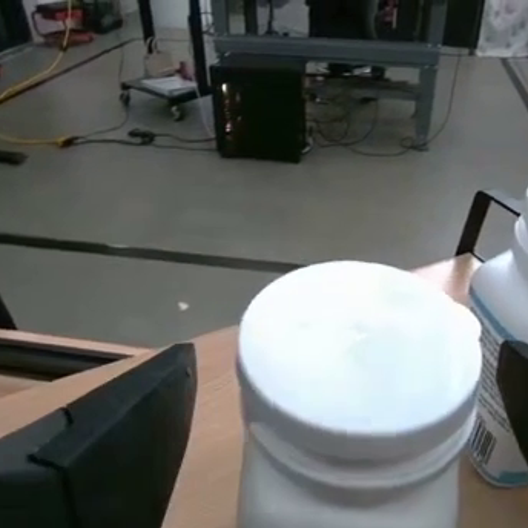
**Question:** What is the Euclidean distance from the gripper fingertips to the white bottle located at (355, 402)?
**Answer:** 1.2 inches.

